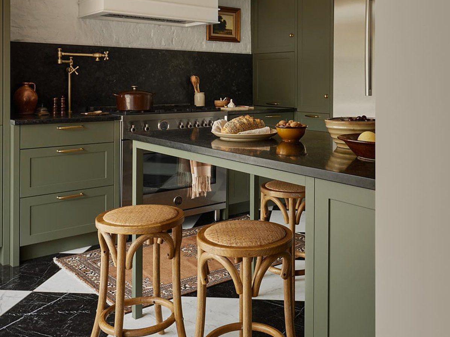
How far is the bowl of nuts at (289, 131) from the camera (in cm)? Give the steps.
Endpoints: (275, 128), (306, 128)
Physical size: about 12.6 cm
Size in the image = 306 - 275 = 31 px
Focal length: about 540 px
Depth = focal length * physical size / size in the image = 540 * 12.6 / 31 = 219.5 cm
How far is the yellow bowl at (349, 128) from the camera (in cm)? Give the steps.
Endpoints: (326, 127), (375, 125)
Physical size: about 18.4 cm
Size in the image = sqrt((375 - 326)^2 + (127 - 125)^2) = 49 px
Depth = focal length * physical size / size in the image = 540 * 18.4 / 49 = 202.8 cm
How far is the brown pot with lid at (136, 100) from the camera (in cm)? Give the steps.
Endpoints: (115, 97), (152, 97)
Physical size: about 28.5 cm
Size in the image = 152 - 115 = 37 px
Depth = focal length * physical size / size in the image = 540 * 28.5 / 37 = 415.9 cm
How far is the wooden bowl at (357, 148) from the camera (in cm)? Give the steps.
Endpoints: (338, 136), (375, 156)
Physical size: about 13.1 cm
Size in the image = sqrt((375 - 338)^2 + (156 - 136)^2) = 42 px
Depth = focal length * physical size / size in the image = 540 * 13.1 / 42 = 168.4 cm
